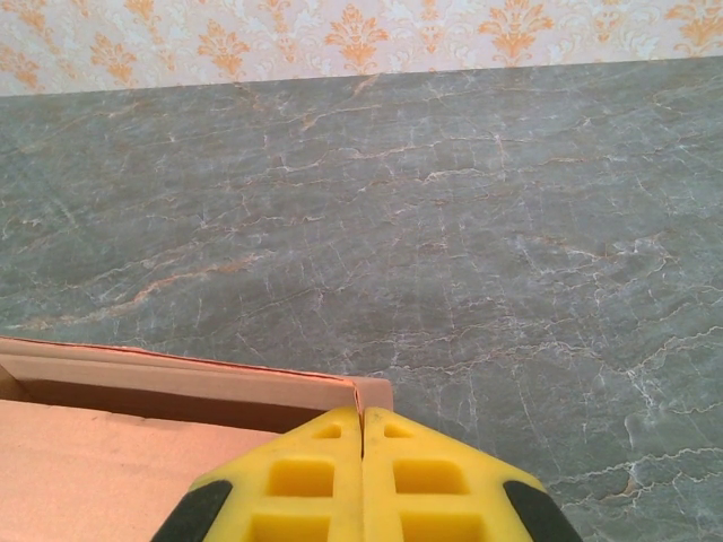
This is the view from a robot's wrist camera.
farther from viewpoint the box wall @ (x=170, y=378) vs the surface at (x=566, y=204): The surface at (x=566, y=204).
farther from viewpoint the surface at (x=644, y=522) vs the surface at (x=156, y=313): The surface at (x=156, y=313).
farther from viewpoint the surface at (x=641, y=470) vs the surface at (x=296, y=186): The surface at (x=296, y=186).
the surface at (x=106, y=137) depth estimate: 45.2 cm.
